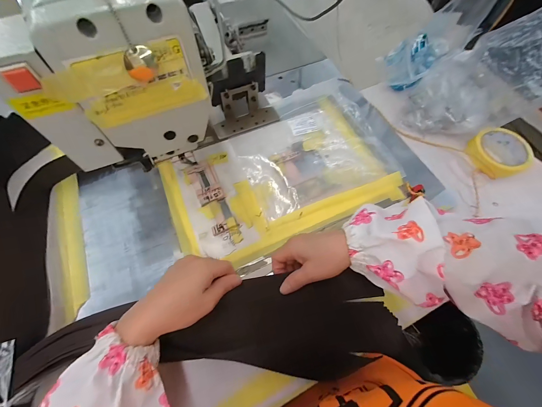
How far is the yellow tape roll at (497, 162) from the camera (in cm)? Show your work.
Endpoints: (465, 153), (534, 153)
Actual size: about 12.3 cm
Size in pixels = 534 - 465 = 69 px
Focal length: about 240 px
Distance = focal length * actual size / size in pixels = 240 * 12.3 / 69 = 42.8 cm
